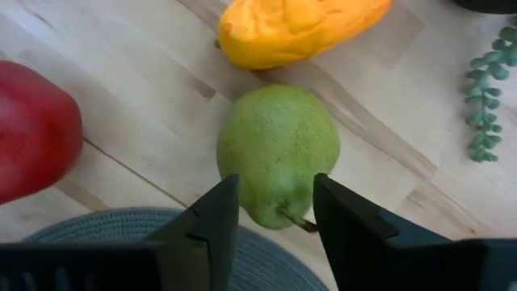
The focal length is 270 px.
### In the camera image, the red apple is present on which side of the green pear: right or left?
left

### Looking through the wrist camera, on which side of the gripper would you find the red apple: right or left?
left

